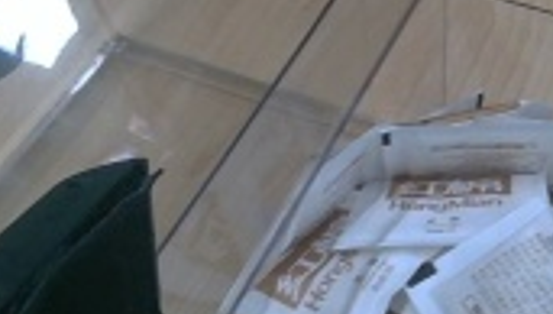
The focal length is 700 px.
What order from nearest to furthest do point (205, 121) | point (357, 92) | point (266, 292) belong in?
1. point (357, 92)
2. point (266, 292)
3. point (205, 121)

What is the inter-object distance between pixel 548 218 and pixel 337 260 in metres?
0.067

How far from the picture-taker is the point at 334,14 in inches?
8.71

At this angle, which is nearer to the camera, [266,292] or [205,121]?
[266,292]

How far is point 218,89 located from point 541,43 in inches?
7.00

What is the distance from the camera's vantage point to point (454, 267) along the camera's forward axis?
0.679 feet

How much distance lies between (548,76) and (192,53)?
194 millimetres

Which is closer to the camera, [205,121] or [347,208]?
[347,208]

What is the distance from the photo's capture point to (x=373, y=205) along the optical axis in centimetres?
24.2

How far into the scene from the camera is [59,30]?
1.176 ft

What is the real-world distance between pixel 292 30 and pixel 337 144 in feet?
0.419

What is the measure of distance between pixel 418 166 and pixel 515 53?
5.1 cm

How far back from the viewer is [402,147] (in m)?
0.237

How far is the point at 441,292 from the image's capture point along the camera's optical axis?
20.6 cm

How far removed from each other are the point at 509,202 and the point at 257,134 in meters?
0.088

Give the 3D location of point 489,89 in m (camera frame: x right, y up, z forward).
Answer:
(0.078, 0.025, 0.247)

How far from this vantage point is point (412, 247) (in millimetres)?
219

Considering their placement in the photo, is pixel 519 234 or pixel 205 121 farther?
pixel 205 121

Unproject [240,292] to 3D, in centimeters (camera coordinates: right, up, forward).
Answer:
(-0.8, -3.2, 16.5)

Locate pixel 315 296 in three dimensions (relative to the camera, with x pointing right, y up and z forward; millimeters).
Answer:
(13, -44, 222)

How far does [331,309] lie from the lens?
0.708 feet

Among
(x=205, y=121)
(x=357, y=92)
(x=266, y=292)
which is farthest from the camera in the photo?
(x=205, y=121)

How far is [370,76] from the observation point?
0.662 feet
